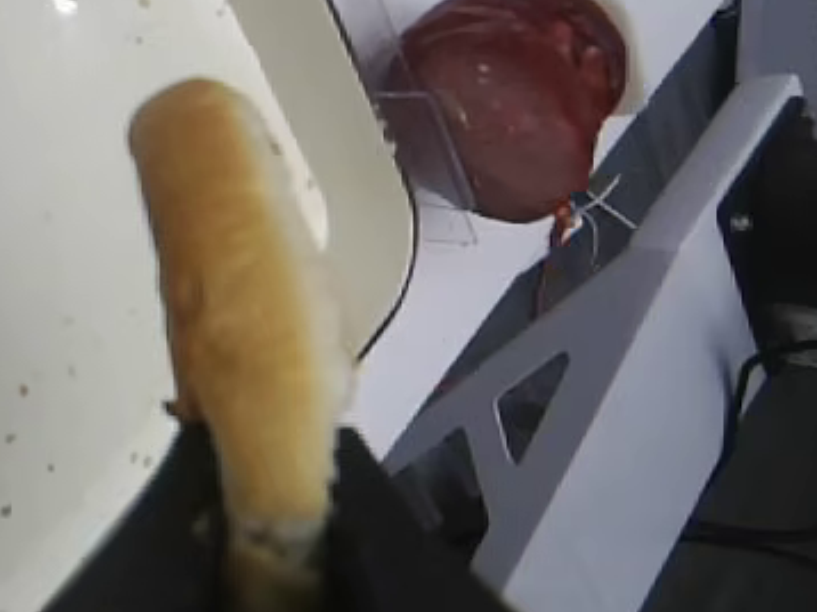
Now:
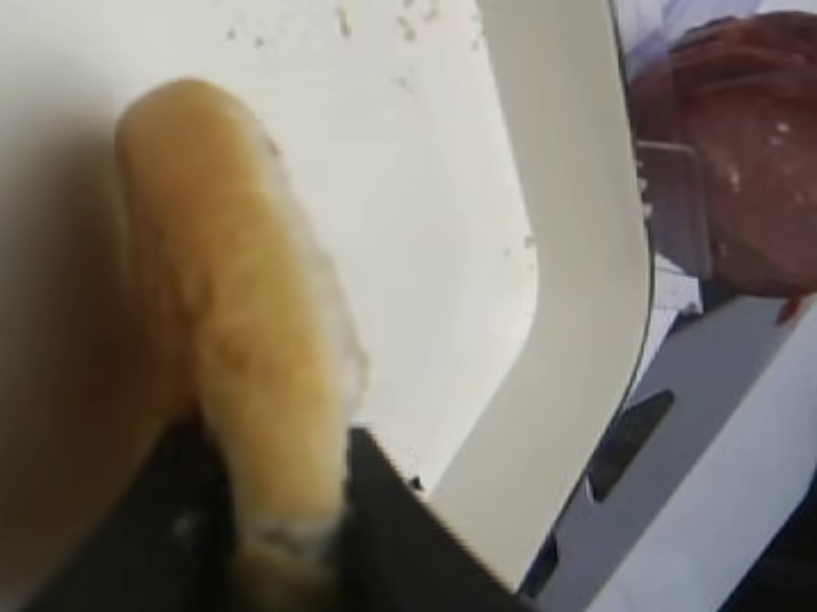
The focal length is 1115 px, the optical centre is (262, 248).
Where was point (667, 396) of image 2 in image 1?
[563, 357]
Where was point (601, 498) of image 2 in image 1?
[518, 460]
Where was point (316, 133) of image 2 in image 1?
[49, 76]
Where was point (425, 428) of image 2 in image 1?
hidden
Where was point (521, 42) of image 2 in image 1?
[259, 8]
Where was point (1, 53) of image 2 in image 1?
out of view
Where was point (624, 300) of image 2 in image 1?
[392, 228]
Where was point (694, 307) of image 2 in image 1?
[468, 236]
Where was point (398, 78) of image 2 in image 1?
[135, 36]
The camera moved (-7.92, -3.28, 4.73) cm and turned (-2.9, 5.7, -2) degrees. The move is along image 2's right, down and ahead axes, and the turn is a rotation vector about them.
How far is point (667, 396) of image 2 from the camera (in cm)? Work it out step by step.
In image 1: (563, 357)
Lens distortion: small
Without the rotation = (563, 357) rotated by (2.9, -5.7, 2) degrees = (443, 307)
Shift in x = 443 - 667 = -224 px
Pixels from centre = 443 - 262 = 181 px
Depth = (focal length * move right - pixels from centre * move ahead) / shift = (1115 * (-7.92) - 181 * 4.73) / (-224) = (-8830.8 - 856.13) / (-224) = -9686.93 / (-224) = 43.2 cm
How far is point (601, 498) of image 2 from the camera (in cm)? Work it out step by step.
In image 1: (518, 460)
Lens distortion: small
Without the rotation = (518, 460) rotated by (2.9, -5.7, 2) degrees = (395, 406)
Shift in x = 395 - 601 = -206 px
Pixels from centre = 395 - 262 = 133 px
Depth = (focal length * move right - pixels from centre * move ahead) / shift = (1115 * (-7.92) - 133 * 4.73) / (-206) = (-8830.8 - 629.09) / (-206) = -9459.89 / (-206) = 45.9 cm
